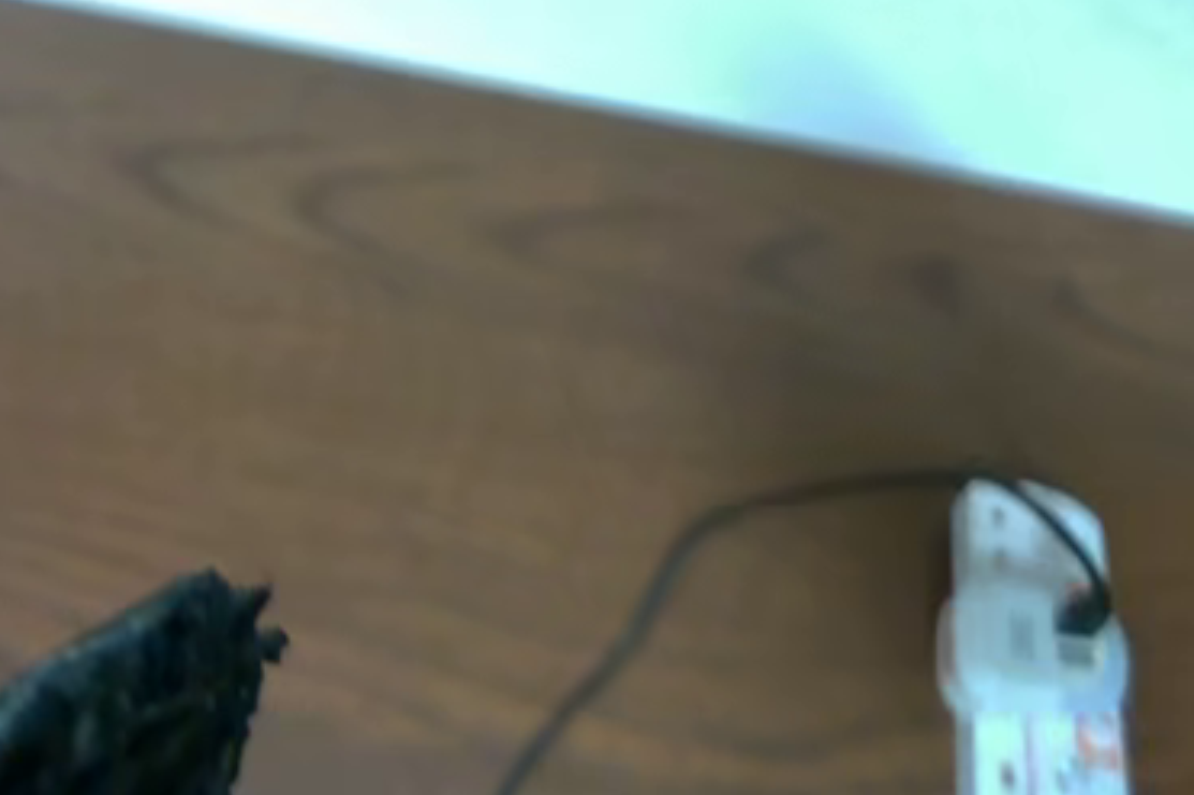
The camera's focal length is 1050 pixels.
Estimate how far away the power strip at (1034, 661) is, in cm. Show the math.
Real span ~ 7.4 cm
Edges: (941, 665), (1128, 658)
Span in the image = sqrt((1128 - 941)**2 + (665 - 658)**2) = 187 px
Depth = focal length * real span / span in the image = 1050 * 7.4 / 187 = 41.6 cm
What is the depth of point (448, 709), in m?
0.415
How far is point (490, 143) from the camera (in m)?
0.589
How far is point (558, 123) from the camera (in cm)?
60.4
